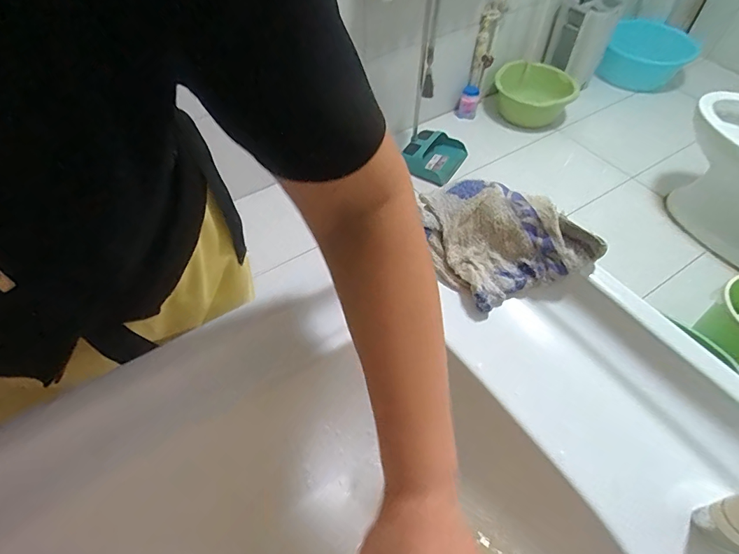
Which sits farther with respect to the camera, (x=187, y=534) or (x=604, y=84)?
(x=604, y=84)

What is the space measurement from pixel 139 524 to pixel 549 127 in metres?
2.03

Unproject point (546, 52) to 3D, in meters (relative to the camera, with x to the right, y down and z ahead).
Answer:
(0.870, -1.105, 2.096)

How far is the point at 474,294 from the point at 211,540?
1.099 feet

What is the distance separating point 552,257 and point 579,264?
24mm

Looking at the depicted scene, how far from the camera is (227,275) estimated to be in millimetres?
560

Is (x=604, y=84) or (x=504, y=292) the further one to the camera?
(x=604, y=84)

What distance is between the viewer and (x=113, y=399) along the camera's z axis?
40.2cm

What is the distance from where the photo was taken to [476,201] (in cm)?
44.4

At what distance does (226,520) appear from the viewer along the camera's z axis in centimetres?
40.1

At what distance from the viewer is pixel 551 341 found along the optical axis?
0.40 meters

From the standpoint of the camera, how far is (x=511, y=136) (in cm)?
205.3

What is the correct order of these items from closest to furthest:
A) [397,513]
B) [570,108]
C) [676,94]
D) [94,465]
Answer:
[397,513]
[94,465]
[676,94]
[570,108]

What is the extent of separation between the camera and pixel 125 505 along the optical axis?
0.38 meters

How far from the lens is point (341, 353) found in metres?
0.41

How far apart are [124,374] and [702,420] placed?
50.2cm

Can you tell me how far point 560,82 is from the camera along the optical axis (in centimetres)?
179.9

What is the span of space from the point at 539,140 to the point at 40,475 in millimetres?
2075

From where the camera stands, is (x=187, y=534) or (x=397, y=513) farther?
(x=187, y=534)

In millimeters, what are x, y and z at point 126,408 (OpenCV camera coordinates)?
(-231, 125, 404)

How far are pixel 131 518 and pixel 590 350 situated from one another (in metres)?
0.44

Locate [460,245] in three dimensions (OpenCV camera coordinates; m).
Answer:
(0.095, -0.032, 0.441)

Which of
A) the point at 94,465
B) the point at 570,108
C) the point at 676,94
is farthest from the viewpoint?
the point at 570,108
